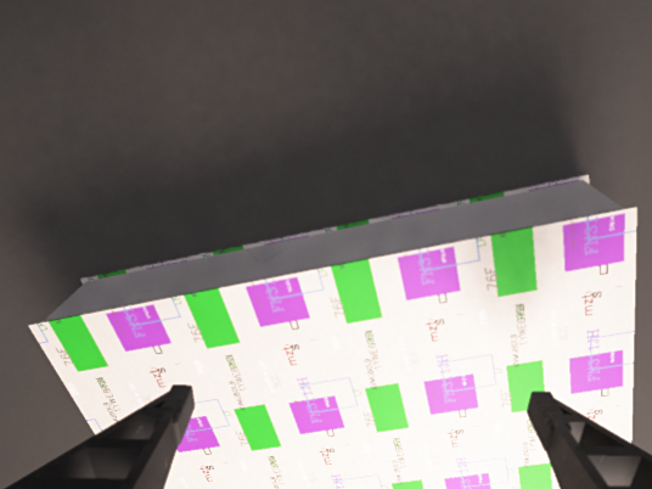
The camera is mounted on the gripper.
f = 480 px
From where this photo was taken, how far away is the spot at pixel (434, 32)? About 15.7 centimeters
quick q: the spot at pixel (427, 307) farther from cam than the spot at pixel (484, 482)? No
If you stretched a string from the spot at pixel (455, 488) straight to the book at (370, 360), how long would it be? About 7.4 centimeters
